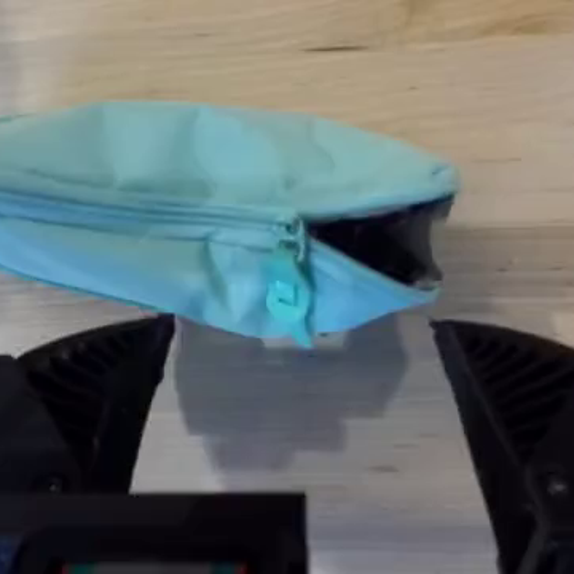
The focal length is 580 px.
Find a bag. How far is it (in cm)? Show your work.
Pixel: (233, 217)
Opposite edges: (155, 307), (193, 105)
Size in the image = sqrt((193 - 155)^2 + (307 - 105)^2) = 206 px
Real size: about 8.4 cm
Depth = focal length * real size / size in the image = 580 * 8.4 / 206 = 23.7 cm
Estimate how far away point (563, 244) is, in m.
0.283
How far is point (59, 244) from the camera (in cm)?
22.4
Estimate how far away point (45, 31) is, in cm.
31.4
